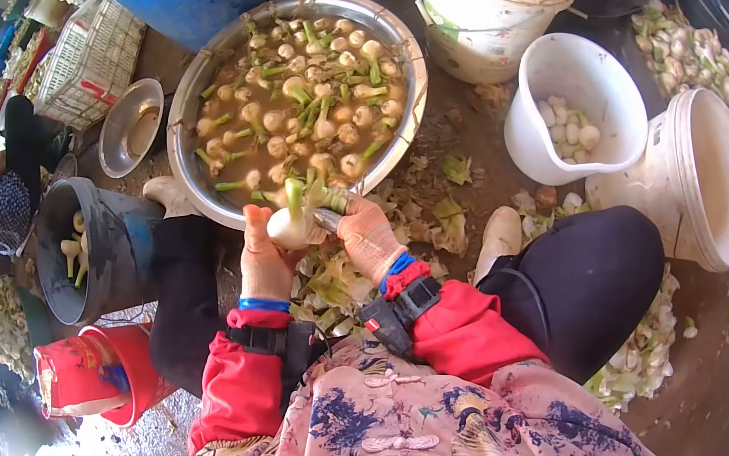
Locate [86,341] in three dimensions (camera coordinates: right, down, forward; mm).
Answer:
(-678, 268, 515)

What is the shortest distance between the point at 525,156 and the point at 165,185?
85.4 centimetres

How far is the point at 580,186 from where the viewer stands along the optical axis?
0.665 metres

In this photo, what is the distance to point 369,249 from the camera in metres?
0.367

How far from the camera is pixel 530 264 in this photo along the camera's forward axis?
0.328m

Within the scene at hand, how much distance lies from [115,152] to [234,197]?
2.114 feet

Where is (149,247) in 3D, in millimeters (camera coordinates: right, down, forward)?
(-480, 39, 594)

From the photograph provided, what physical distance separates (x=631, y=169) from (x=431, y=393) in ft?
1.837

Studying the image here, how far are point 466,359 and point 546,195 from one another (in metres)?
0.529

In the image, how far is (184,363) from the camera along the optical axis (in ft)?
1.634

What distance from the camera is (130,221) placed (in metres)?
0.558

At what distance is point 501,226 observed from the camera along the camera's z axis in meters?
0.633

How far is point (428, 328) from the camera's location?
13.09 inches

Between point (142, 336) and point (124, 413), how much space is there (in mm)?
225

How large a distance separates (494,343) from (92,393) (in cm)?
82.1

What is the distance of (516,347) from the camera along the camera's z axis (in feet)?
0.939

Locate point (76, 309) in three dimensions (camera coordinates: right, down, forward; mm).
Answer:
(-701, 189, 515)

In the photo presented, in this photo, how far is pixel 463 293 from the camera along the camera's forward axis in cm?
35.2
